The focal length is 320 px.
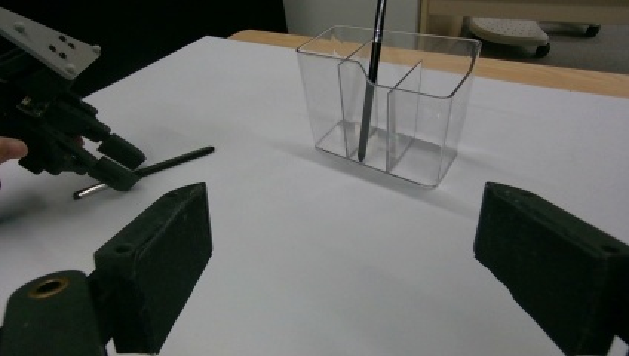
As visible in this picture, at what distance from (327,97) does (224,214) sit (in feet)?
0.437

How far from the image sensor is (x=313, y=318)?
20.3cm

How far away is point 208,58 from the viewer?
1.814 feet

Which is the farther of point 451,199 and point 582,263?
point 451,199

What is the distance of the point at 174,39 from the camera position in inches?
52.76

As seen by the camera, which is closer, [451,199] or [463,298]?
[463,298]

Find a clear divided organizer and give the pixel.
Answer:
[436,111]

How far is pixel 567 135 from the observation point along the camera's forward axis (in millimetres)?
289

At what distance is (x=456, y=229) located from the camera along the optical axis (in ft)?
0.770

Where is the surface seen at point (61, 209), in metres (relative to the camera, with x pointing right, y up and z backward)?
(-0.248, -0.032, -0.315)

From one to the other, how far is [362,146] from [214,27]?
1.447 metres

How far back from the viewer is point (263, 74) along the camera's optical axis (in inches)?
18.69

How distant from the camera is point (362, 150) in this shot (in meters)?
0.285

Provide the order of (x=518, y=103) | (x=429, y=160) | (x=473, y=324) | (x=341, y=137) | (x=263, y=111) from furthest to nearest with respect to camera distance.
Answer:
(x=263, y=111), (x=518, y=103), (x=341, y=137), (x=429, y=160), (x=473, y=324)

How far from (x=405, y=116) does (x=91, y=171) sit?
0.914 ft

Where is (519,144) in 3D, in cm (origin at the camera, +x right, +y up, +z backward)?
(18.6, 3.0, -29.0)

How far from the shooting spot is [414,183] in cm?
27.2

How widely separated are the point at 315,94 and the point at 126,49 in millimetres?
1243
